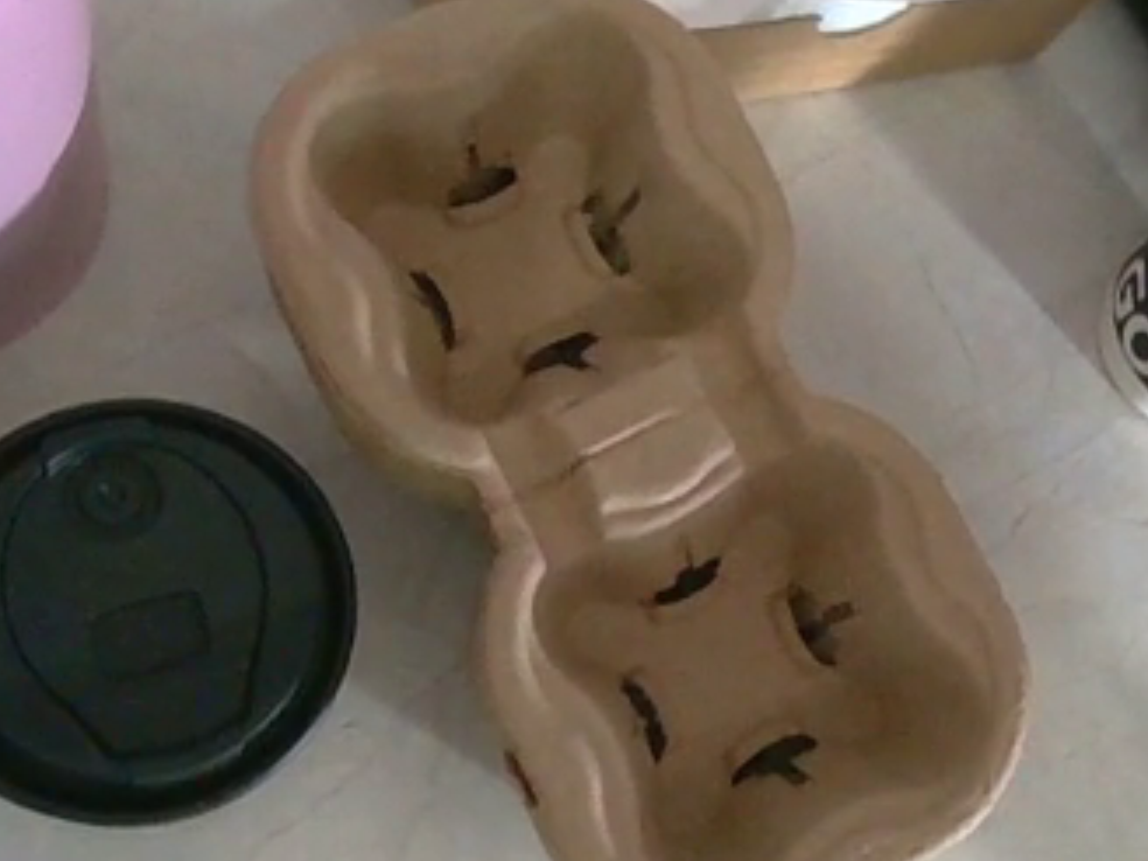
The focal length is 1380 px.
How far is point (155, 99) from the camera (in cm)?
36.8
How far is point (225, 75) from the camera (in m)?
0.377
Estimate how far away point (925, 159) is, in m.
0.447
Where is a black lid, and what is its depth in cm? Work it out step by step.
Location: (124, 603)
Opposite edges: (126, 404), (126, 820)
Span in the image = 820 − 404 = 416 px
True span ≈ 8.3 cm
Distance from the camera = focal length × true span / span in the image = 1380 × 8.3 / 416 = 27.5 cm
